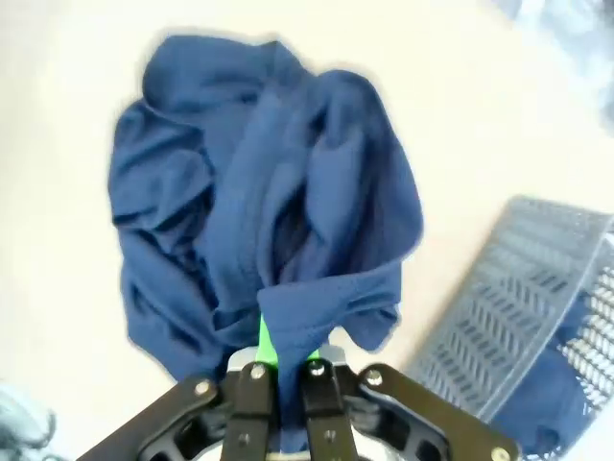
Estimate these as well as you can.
(1) Estimate the true distance between the spot at pixel (436, 199) and the spot at pixel (112, 173). No need to be exact.
Solution: Just about 256 mm.
(2) whether the spot at pixel (112, 173) is farther from the viewer than the spot at pixel (125, 374)
Yes or no?
Solution: no
(3) Which one is closer up, the spot at pixel (275, 57) or the spot at pixel (104, 391)?
Solution: Going with the spot at pixel (275, 57).
(4) how much further is the spot at pixel (436, 199) than the spot at pixel (217, 160) from the cam
No need to be exact.
Solution: Something like 68 mm.
